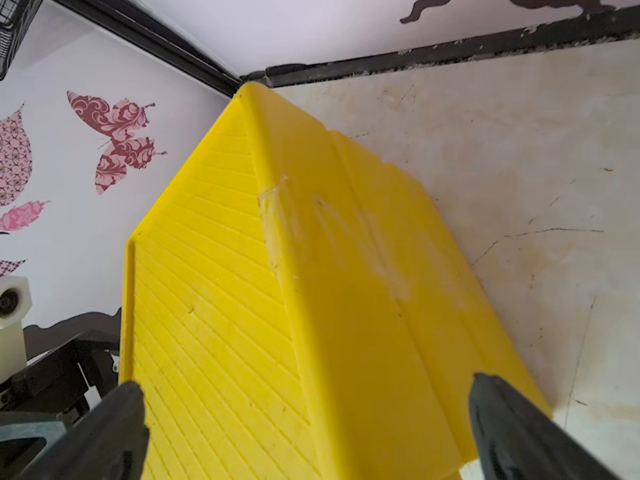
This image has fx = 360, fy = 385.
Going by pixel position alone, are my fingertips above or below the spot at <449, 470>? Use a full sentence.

The fingertips appear above the spot at <449, 470> in the image.

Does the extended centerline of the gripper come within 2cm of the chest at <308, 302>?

Yes

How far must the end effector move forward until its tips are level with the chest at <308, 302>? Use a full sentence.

Looking down the gripper's axis, the fingertips are behind the chest at <308, 302> by 4.2cm.

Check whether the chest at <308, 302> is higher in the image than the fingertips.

Yes.

